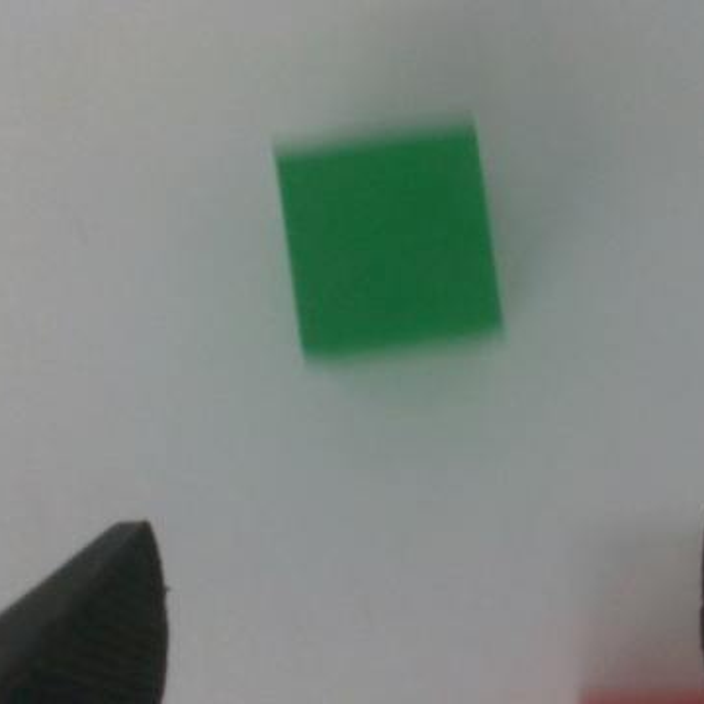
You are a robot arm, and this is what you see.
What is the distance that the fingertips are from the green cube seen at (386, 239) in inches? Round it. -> 4
